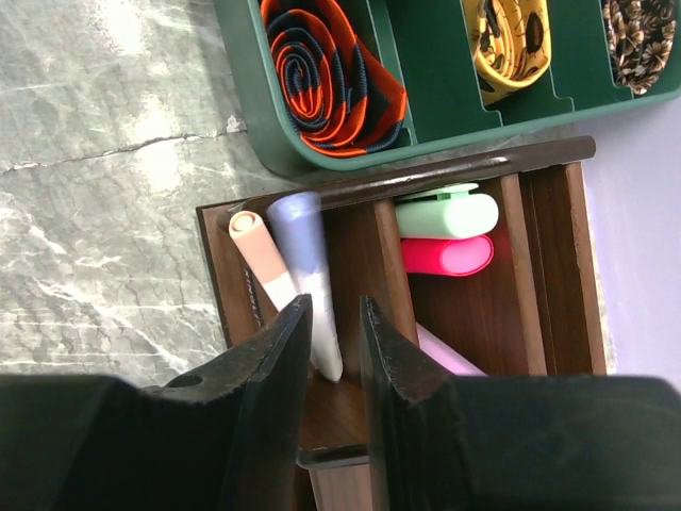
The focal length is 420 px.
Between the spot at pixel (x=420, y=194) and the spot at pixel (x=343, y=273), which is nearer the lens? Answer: the spot at pixel (x=420, y=194)
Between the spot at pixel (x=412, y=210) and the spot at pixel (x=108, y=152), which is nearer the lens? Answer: the spot at pixel (x=412, y=210)
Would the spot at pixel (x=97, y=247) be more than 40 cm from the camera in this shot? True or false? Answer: false
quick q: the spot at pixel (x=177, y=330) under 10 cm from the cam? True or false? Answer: false
